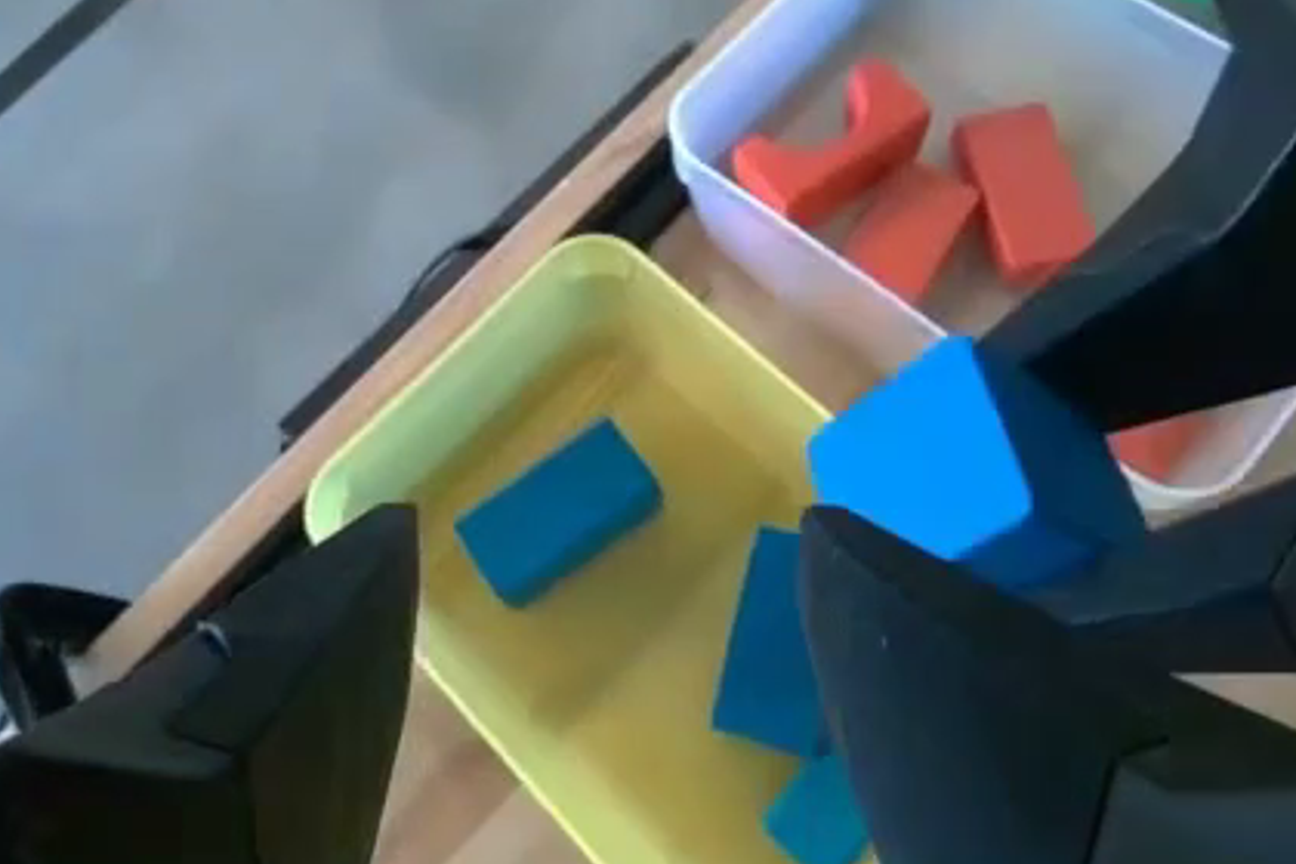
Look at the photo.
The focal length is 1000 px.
1. Tell me how wide the blue cube at column 566, row 510 is. Use a full sentence.
Edge to edge, the blue cube at column 566, row 510 spans 1.3 in.
2. Before I go further, how long is the blue cube at column 566, row 510? Use a full sentence.
At full length, the blue cube at column 566, row 510 measures close to 2.4 in.
3. Work out how far the blue cube at column 566, row 510 is from the camera's viewpoint. Use a full sentence.
As far as I can tell, the blue cube at column 566, row 510 is 12.1 in from the camera.
